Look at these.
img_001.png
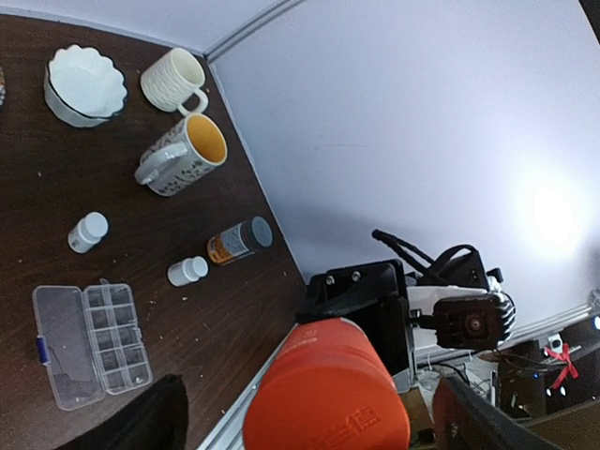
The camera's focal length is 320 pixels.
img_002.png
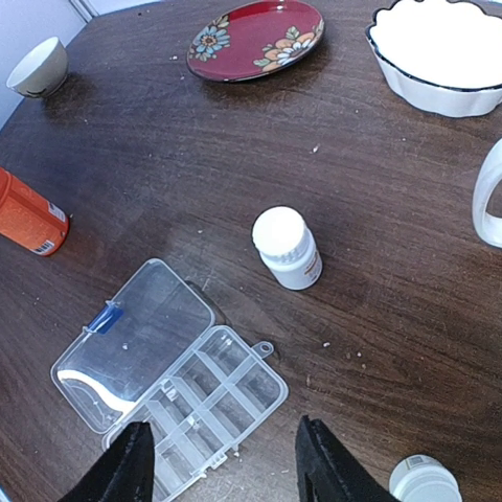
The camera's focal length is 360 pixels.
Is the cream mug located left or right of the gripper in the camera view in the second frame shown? Right
